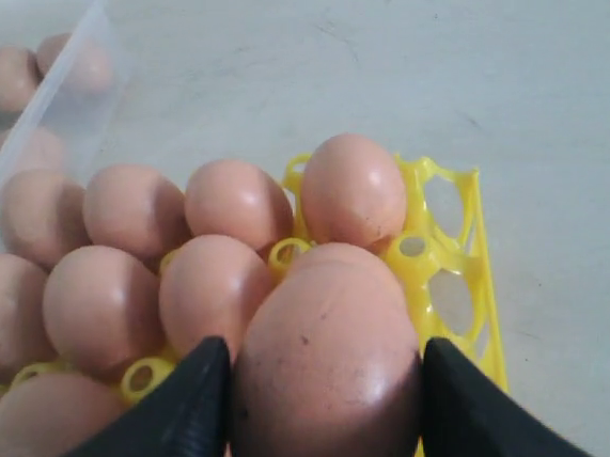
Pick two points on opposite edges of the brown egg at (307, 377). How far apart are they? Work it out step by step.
Actual size ≈ 3.8 cm
Opposite edges: (233, 377), (420, 377)
Size in pixels = 420 − 233 = 187 px
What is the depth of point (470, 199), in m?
0.259
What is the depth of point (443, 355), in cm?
10.6
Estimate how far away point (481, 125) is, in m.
0.293
